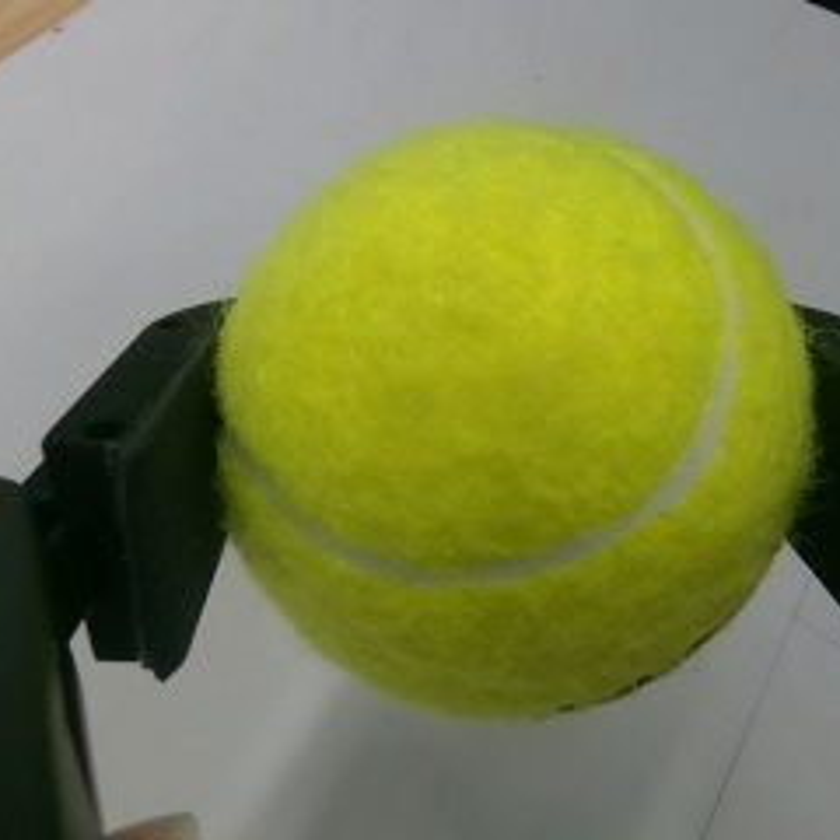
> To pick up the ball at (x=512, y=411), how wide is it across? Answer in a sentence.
Measured across, the ball at (x=512, y=411) comes to 6.7 cm.
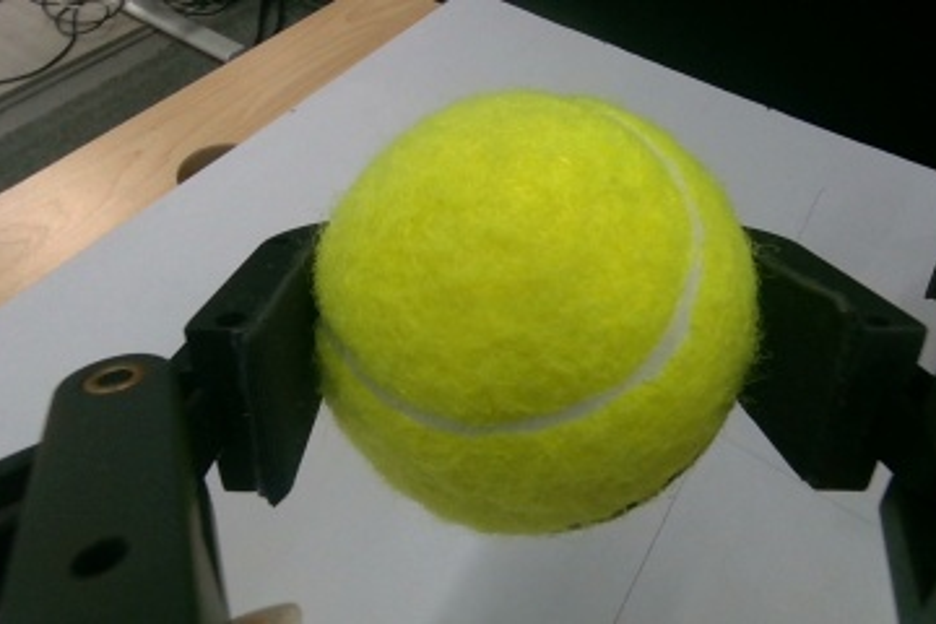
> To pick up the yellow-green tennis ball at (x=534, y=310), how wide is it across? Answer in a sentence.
Measured across, the yellow-green tennis ball at (x=534, y=310) comes to 6.7 cm.
